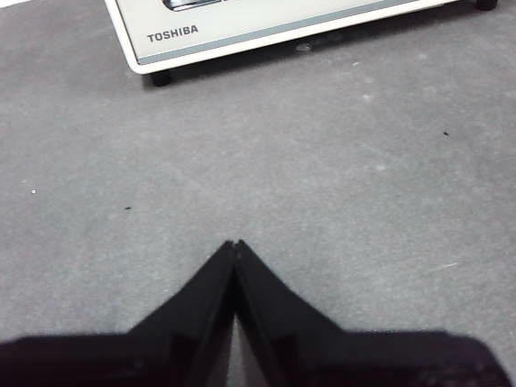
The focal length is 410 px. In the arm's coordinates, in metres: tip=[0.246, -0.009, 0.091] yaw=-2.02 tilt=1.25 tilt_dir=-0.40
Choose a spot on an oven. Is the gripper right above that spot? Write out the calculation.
Oven: at (299, 0)
Spot straight below the gripper: below the picture
Gap right in the picture ≈ 0.055 m
Gap up in the picture ≈ 0.282 m
Picture right, in the arm's axes = (cos(yaw), sin(yaw)) = (cos(-2.02), sin(-2.02)) = (-0.434, -0.901)
Picture up, in the arm's axes = (-sin(yaw), cos(yaw)) = (0.901, -0.434)
Move = gap right · picture right + gap up · picture up = 0.055 · (-0.434, -0.901) + 0.282 · (0.901, -0.434) = (0.230, -0.172) m
Target = tip + move = (0.246, -0.009) + (0.230, -0.172) = (0.476, -0.181) m
Distance to move = √(0.230² + (-0.172)²) = 0.287 m
Lined up (within 0.02 m)? 0.287 ≥ 0.02, so no
